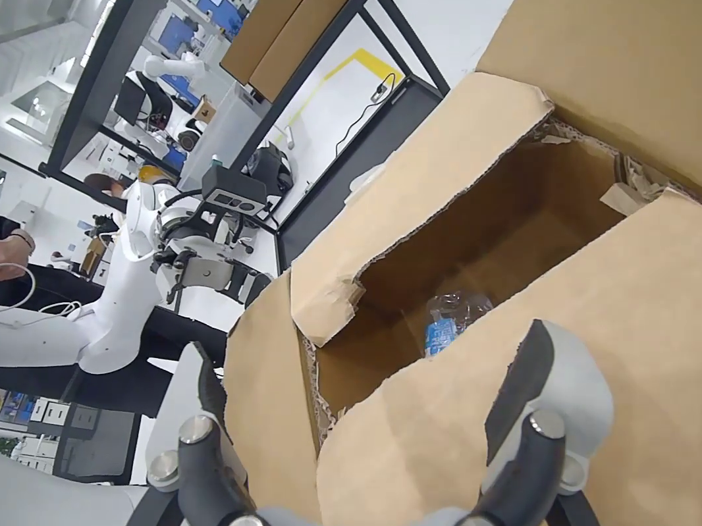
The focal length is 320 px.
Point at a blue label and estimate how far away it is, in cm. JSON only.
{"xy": [440, 332], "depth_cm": 28.9}
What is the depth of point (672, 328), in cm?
10.4
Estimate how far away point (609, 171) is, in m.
0.165
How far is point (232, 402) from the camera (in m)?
0.299
